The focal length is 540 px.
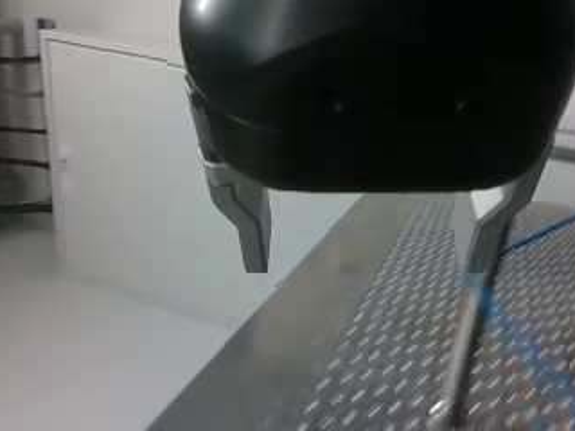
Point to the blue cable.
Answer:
(547,232)

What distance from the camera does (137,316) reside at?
4.992 feet

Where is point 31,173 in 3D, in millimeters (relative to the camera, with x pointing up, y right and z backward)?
(139, -850, -1894)

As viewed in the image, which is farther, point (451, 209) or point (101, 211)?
point (101, 211)

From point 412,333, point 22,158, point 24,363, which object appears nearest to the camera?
point 412,333

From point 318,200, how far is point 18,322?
2.758 feet

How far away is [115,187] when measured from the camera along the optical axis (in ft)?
5.009

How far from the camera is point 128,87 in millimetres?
1409

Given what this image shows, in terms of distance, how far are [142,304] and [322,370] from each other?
4.444ft

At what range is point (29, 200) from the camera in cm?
192.9

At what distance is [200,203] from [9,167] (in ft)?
2.757

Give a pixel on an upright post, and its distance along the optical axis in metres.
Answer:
(466,331), 0.260 metres

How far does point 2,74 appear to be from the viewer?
181.3 centimetres

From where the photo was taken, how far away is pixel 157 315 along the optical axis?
5.063ft

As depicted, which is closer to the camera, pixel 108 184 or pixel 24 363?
pixel 24 363

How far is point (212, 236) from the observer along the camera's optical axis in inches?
57.62

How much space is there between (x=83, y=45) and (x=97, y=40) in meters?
0.037

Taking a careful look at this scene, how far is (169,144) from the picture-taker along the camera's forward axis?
141.8 centimetres

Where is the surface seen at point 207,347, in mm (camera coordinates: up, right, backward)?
(-343, -207, -1425)
